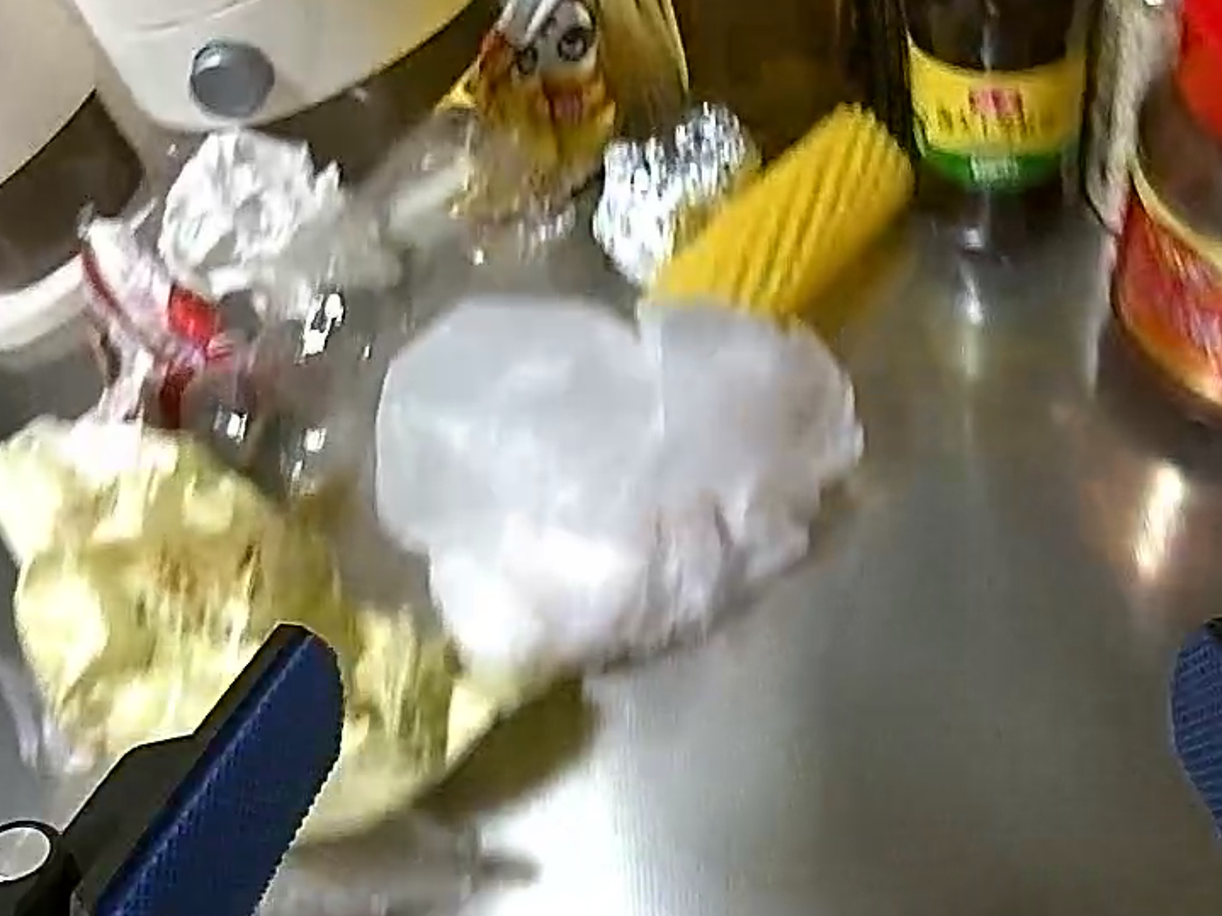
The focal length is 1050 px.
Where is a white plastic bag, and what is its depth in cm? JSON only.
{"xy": [594, 478], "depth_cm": 21.7}
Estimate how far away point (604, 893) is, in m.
0.22
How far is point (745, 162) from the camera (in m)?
0.30
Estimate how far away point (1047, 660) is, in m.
0.24
